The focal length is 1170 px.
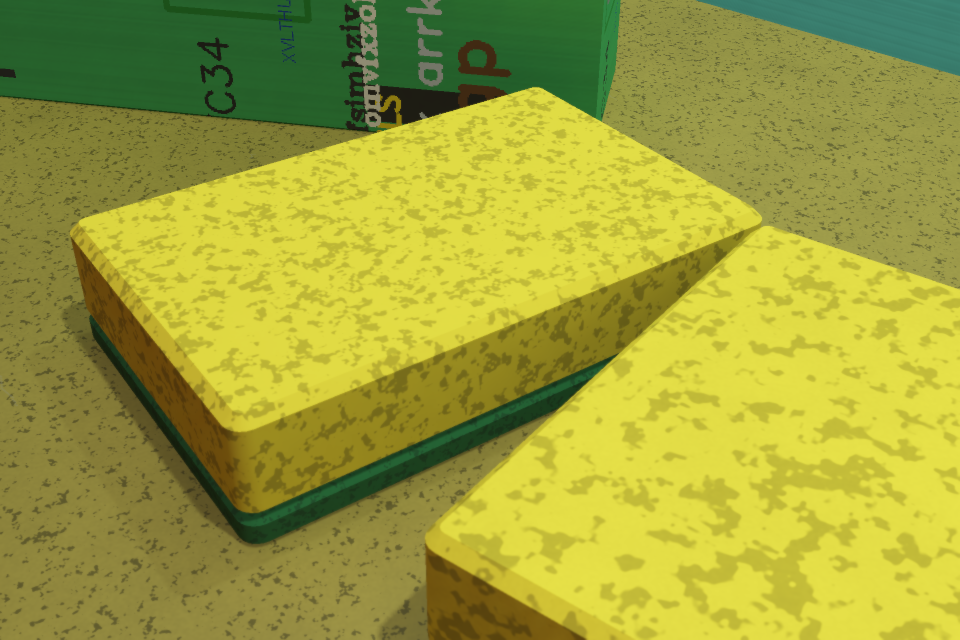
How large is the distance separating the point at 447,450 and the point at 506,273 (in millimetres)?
33

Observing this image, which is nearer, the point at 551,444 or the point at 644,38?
the point at 551,444

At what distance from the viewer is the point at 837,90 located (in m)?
0.34

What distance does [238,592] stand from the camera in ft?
0.60

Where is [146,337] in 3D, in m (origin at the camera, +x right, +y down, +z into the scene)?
(-0.056, 0.003, 0.198)

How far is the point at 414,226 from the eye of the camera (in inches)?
8.72

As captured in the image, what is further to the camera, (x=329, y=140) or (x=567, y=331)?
(x=329, y=140)

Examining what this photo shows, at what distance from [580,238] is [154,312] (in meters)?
0.08

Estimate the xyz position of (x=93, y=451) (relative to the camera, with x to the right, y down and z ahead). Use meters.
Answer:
(-0.069, 0.023, 0.209)

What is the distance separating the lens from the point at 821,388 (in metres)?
0.18

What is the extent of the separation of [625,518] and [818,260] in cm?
7.6

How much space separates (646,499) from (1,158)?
0.21 metres

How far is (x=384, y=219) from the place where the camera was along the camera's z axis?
22.4 centimetres

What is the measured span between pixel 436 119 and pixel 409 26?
0.152ft

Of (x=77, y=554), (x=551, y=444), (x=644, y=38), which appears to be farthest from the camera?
(x=644, y=38)

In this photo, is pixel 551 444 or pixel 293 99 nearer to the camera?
pixel 551 444

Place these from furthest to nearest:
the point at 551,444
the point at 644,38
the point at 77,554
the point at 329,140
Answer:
1. the point at 644,38
2. the point at 329,140
3. the point at 77,554
4. the point at 551,444

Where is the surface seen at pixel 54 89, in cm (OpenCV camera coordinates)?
(-11.8, -6.4, 32.6)

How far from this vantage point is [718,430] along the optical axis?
0.17 meters

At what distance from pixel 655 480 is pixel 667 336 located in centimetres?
3.4

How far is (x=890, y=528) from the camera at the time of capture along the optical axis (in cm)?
15.4

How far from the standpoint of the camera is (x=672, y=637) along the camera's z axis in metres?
0.14

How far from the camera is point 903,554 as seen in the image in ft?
0.49
